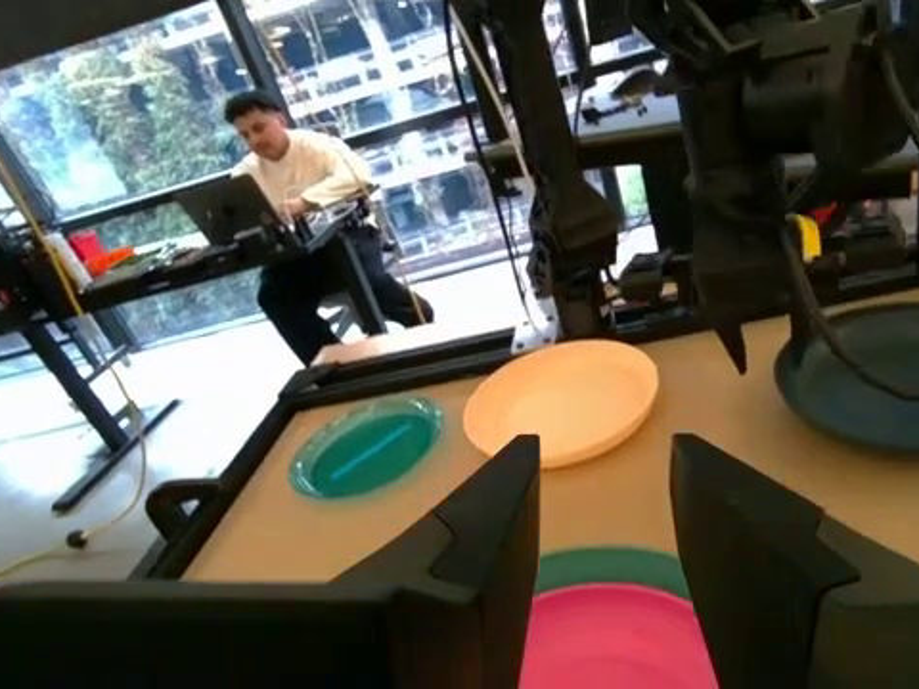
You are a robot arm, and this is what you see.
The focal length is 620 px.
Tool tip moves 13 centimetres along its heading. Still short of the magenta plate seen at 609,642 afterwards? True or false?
true

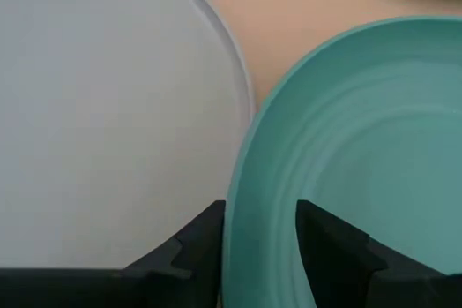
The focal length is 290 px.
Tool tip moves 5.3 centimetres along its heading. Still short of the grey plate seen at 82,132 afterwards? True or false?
false

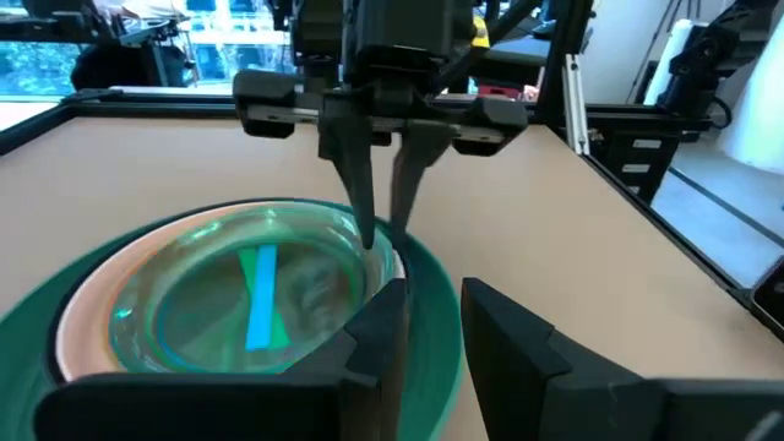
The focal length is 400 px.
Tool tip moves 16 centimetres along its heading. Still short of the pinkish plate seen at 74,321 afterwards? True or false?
false

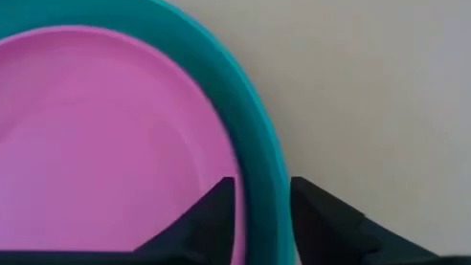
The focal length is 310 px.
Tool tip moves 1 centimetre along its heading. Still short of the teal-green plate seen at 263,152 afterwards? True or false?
true

